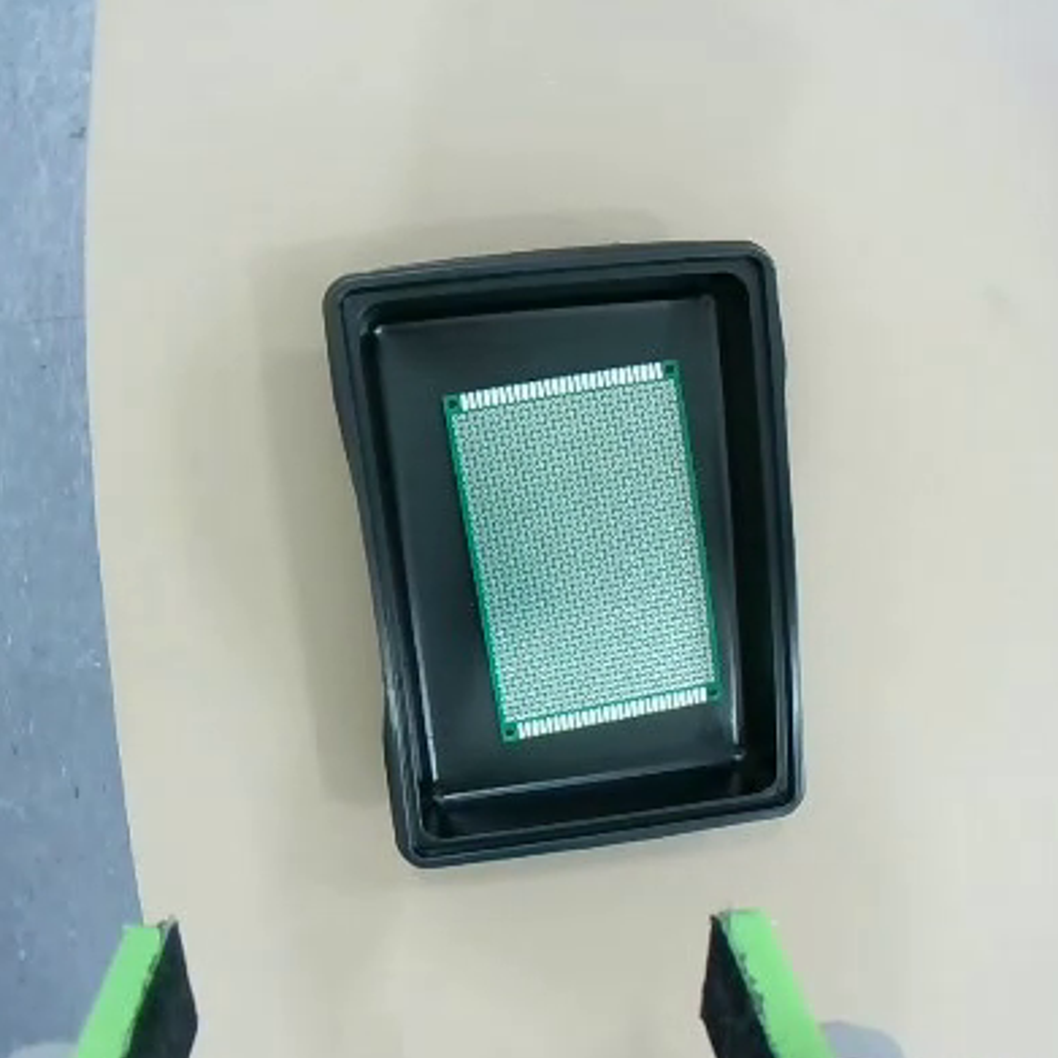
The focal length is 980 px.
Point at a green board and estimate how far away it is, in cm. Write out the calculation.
Position in the image: (569, 464)
Opposite edges: (560, 378), (616, 717)
Span in the image = sqrt((616 - 560)^2 + (717 - 378)^2) = 344 px
True span: about 11.8 cm
Distance = focal length * true span / span in the image = 980 * 11.8 / 344 = 33.6 cm
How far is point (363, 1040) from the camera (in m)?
0.365
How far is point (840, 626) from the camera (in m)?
0.338
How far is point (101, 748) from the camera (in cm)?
123.5
